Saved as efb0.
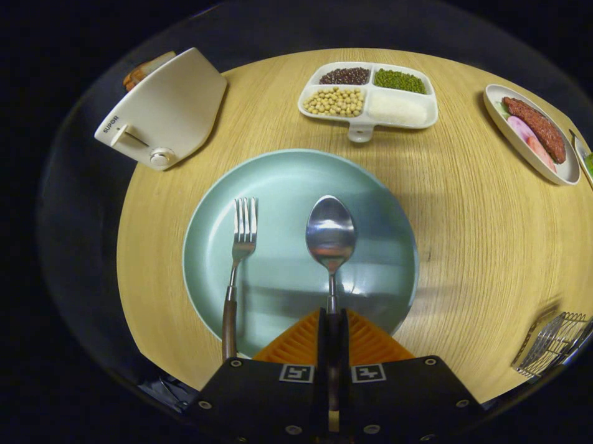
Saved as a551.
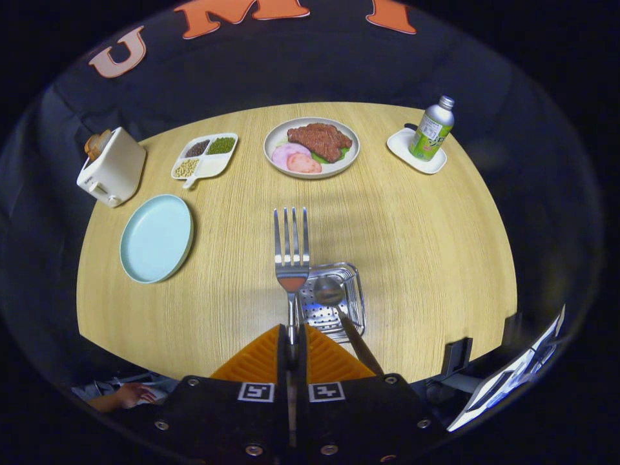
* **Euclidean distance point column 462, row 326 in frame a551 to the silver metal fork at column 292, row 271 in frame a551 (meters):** 0.35
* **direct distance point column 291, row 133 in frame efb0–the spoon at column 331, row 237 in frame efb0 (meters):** 0.15
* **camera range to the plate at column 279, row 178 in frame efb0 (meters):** 0.19
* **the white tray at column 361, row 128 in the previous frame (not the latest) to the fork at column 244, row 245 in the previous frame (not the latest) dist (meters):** 0.17
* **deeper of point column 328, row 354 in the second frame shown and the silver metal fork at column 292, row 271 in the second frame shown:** silver metal fork at column 292, row 271 in the second frame shown
